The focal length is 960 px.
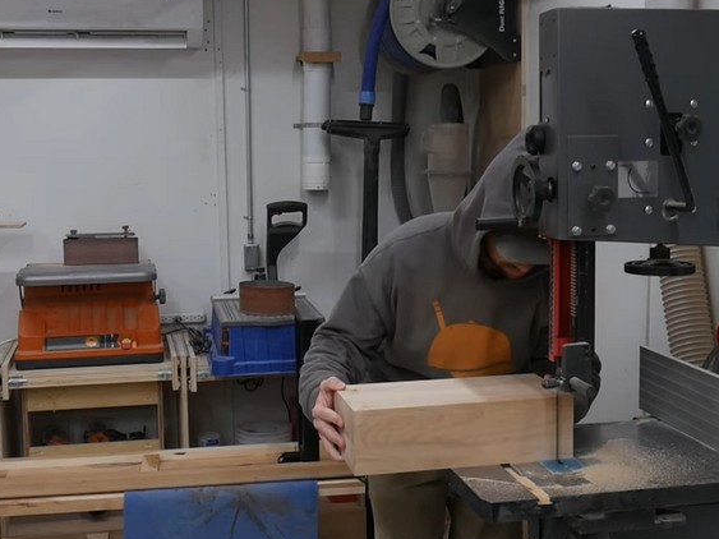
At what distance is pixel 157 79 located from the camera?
3.99m

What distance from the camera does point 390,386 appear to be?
74.8 inches

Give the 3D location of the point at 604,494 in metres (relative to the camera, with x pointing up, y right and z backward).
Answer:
(-0.34, 0.38, -1.48)

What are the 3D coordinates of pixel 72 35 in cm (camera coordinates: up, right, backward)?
(93, -114, -379)

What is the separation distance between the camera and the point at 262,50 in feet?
13.4

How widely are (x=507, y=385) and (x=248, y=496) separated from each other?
4.46 ft

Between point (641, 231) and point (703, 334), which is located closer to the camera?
point (641, 231)

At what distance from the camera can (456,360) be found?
213 cm

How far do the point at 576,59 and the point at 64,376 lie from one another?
2.50 meters

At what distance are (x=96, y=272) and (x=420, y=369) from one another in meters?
1.71

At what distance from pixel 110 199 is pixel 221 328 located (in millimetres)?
878

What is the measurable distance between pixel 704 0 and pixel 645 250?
0.73 metres

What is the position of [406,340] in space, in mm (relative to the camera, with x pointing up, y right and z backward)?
(-158, 106, -2147)

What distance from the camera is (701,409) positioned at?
177cm

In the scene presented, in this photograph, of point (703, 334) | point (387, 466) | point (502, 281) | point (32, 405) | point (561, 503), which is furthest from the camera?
point (32, 405)

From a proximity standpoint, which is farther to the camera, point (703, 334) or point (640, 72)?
point (703, 334)

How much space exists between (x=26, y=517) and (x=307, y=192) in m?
1.70

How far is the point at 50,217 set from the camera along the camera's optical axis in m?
3.95

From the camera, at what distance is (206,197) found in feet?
13.4

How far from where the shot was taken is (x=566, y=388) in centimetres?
161

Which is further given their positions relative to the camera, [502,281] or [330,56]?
[330,56]

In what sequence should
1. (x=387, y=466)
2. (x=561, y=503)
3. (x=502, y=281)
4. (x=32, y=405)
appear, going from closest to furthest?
(x=561, y=503), (x=387, y=466), (x=502, y=281), (x=32, y=405)

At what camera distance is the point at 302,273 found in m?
4.23
